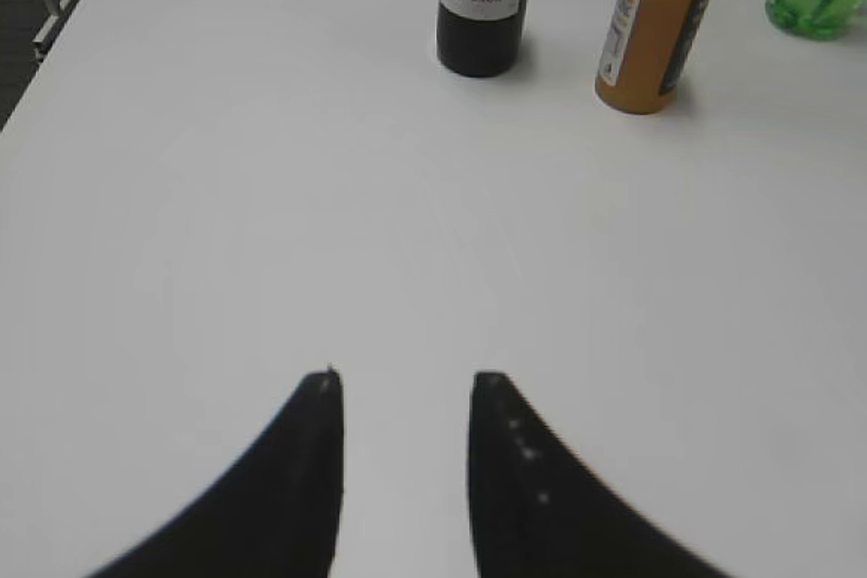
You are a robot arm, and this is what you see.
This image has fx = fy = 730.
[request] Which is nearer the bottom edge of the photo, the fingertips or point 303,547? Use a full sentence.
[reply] Point 303,547 is closer to the bottom edge than the fingertips.
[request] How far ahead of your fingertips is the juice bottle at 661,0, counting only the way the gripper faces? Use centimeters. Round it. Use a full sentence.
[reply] Ignoring sideways offset, the juice bottle at 661,0 is ahead of the fingertips along the gripper's axis by 33 centimeters.
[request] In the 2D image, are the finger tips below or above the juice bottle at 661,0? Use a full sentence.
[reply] In the 2D image, the finger tips are below the juice bottle at 661,0.
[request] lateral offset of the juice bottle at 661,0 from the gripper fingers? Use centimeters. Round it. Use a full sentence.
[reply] Measured left/right from the fingertips, the juice bottle at 661,0 sits 15 centimeters to the right.
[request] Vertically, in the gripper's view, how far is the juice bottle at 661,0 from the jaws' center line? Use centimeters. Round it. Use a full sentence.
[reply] From the hand camera's perspective, the juice bottle at 661,0 is offset from the gripper centerline by 5 centimeters up.
